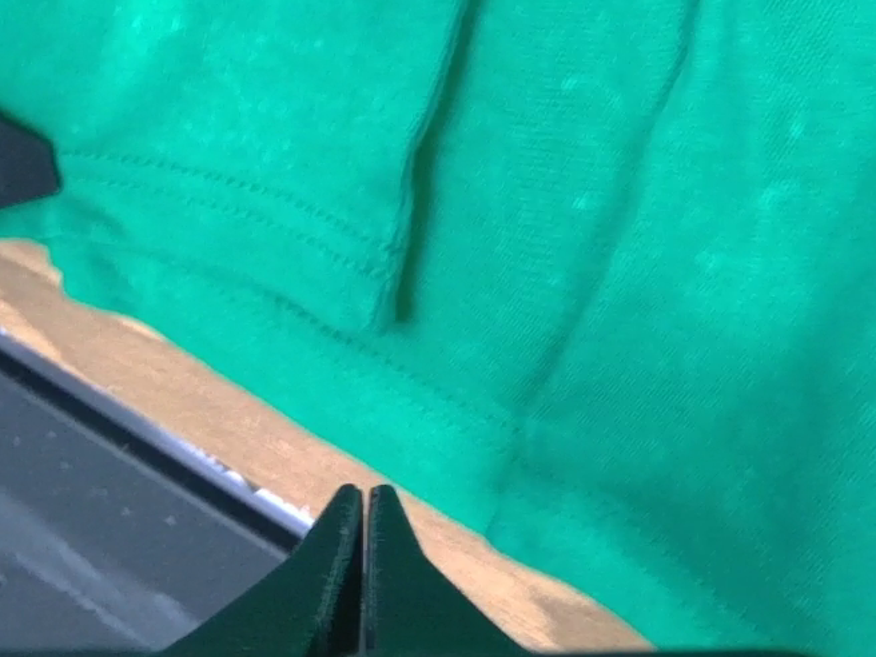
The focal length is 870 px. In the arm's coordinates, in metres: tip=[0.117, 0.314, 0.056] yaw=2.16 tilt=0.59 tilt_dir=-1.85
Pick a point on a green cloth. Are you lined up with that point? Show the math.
Green cloth: at (700, 215)
Going straight down, the gripper lands at: (452, 409)
Offset right in the picture ≈ 0.044 m
Offset up in the picture ≈ 0.045 m
Picture right, in the arm's axes = (cos(yaw), sin(yaw)) = (cos(2.16), sin(2.16)) = (-0.556, 0.831)
Picture up, in the arm's axes = (-sin(yaw), cos(yaw)) = (-0.831, -0.556)
Move = offset right · picture right + offset up · picture up = 0.044 · (-0.556, 0.831) + 0.045 · (-0.831, -0.556) = (-0.062, 0.012) m
Target = tip + move = (0.117, 0.314) + (-0.062, 0.012) = (0.055, 0.326) m
Length of the move = √((-0.062)² + 0.012²) = 0.063 m
Lined up (within 0.02 m)? 0.063 ≥ 0.02, so no
